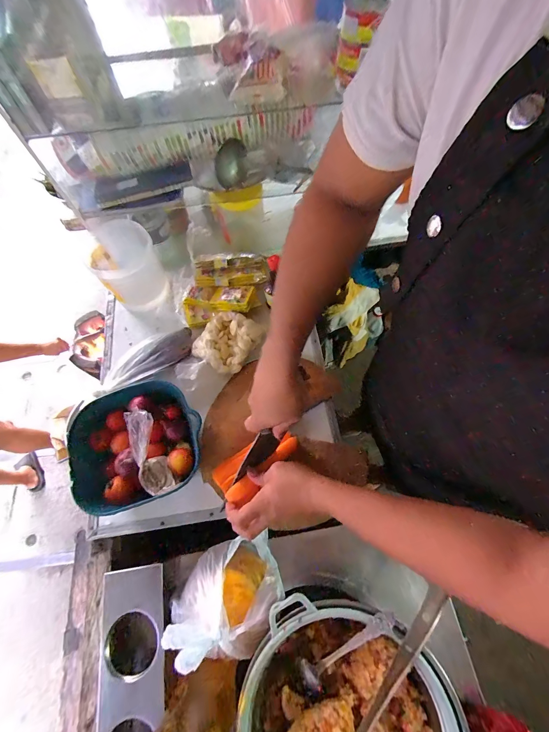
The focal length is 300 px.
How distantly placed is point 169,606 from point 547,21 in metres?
0.715

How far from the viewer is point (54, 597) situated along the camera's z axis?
1.442m

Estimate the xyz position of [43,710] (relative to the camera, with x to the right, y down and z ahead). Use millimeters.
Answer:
(-971, 1449, 1267)

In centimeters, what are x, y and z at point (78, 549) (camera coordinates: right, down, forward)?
(-75.4, 70.6, 115.9)

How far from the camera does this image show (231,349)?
643 mm

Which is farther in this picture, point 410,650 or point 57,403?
point 57,403

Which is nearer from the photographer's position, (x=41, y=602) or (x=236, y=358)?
(x=236, y=358)

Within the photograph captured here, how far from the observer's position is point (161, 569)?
1.670 feet

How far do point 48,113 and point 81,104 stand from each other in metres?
0.053

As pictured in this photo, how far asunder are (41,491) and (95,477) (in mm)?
1518

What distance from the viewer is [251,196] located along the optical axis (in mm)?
650

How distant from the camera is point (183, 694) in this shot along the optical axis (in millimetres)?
430

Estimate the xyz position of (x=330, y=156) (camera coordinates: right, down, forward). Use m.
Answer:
(0.061, -0.227, 0.326)

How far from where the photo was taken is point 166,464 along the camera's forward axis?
542mm

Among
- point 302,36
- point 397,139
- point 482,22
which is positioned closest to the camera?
point 482,22

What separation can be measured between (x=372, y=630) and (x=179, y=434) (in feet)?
1.386

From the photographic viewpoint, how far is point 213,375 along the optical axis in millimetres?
621

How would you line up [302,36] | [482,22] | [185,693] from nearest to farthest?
[482,22] → [185,693] → [302,36]

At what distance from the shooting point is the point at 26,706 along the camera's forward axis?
1287mm

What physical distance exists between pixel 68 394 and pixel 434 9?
2443mm

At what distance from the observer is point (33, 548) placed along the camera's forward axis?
1.540 meters

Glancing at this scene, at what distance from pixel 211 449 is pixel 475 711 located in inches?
22.26

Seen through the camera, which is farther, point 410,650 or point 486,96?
point 410,650
